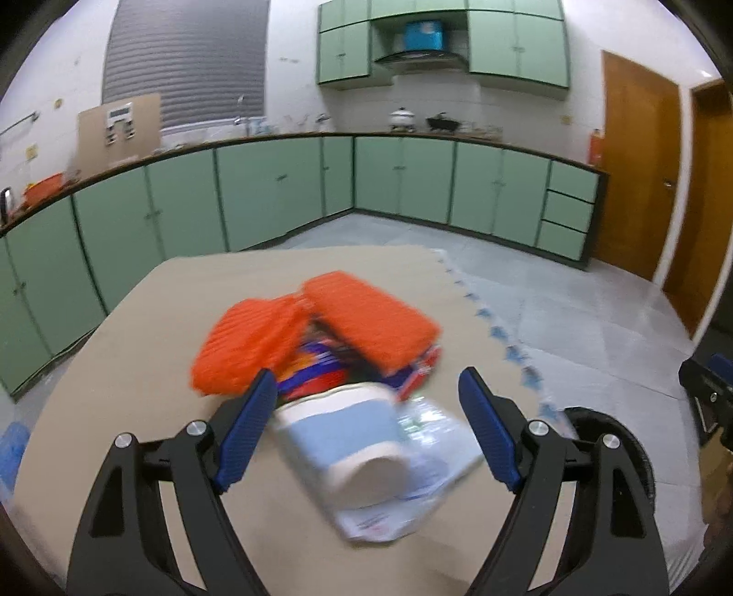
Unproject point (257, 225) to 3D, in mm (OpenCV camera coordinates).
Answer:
(-761, -512, 1754)

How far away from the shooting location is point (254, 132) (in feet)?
6.370

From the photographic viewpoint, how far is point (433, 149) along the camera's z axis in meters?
1.962

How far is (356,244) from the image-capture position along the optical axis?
1.953m

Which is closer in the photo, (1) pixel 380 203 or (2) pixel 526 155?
(2) pixel 526 155

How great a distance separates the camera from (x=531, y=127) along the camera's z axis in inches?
72.56

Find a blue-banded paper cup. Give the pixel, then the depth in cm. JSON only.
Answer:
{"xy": [344, 452], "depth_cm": 13.1}

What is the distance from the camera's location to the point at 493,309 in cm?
126.5

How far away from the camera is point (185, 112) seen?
1356mm

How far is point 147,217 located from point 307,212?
1250mm

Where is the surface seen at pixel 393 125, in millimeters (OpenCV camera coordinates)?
(214, -1606, 2217)

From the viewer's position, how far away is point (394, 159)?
7.157 feet

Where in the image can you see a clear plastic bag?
(431,463)

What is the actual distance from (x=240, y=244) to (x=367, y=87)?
2.242m

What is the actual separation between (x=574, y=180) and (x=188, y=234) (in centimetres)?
253.6

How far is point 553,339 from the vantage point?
3.500 ft

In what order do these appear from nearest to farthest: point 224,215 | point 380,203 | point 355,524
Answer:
point 355,524 → point 224,215 → point 380,203

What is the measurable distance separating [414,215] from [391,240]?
506 mm

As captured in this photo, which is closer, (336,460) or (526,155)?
(336,460)
